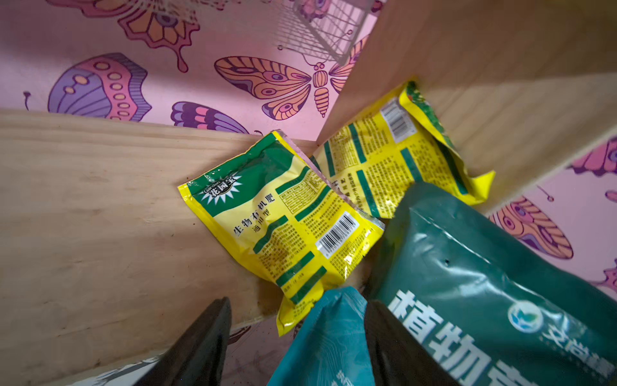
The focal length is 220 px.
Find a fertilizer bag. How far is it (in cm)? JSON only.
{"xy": [281, 214], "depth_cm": 17.1}
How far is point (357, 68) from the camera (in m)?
0.244
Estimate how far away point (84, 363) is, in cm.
10.6
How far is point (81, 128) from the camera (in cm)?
18.1
